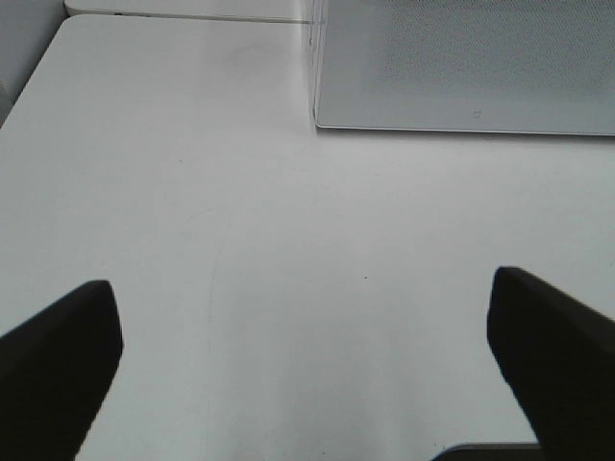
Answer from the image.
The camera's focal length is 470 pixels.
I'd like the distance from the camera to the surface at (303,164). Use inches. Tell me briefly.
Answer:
The camera is separated from the surface at (303,164) by 20.3 inches.
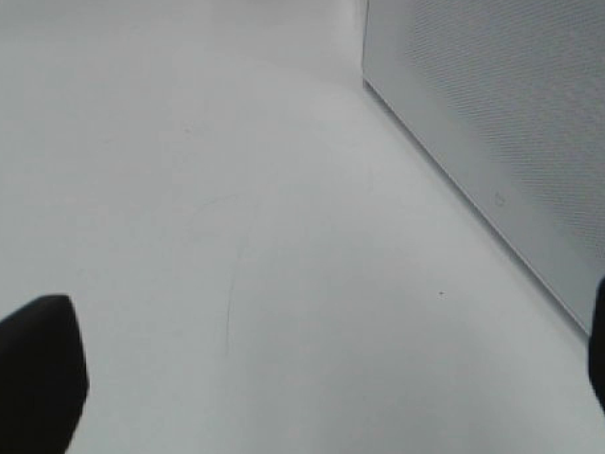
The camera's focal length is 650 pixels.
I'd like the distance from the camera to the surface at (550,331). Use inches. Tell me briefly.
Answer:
The camera is separated from the surface at (550,331) by 15.8 inches.
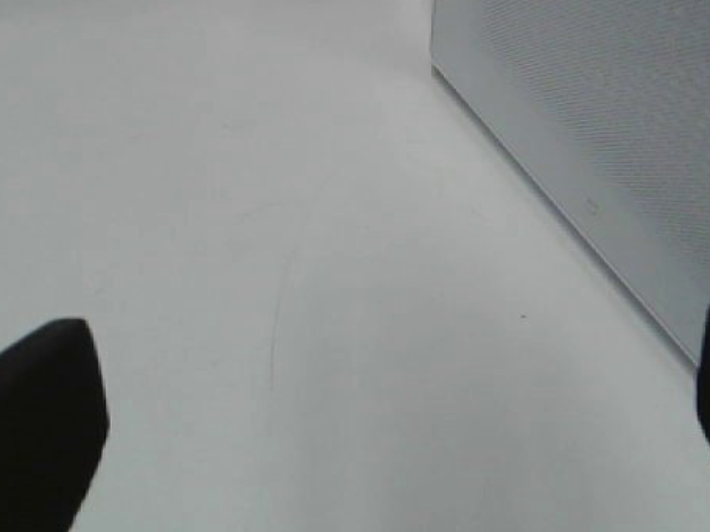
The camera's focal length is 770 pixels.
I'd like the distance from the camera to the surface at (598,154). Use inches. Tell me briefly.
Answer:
The camera is separated from the surface at (598,154) by 15.7 inches.
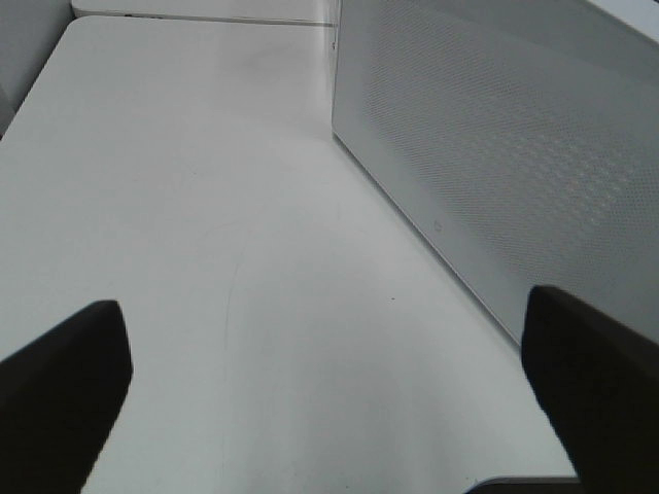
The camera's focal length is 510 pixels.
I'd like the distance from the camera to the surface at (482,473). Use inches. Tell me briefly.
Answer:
The camera is separated from the surface at (482,473) by 13.4 inches.
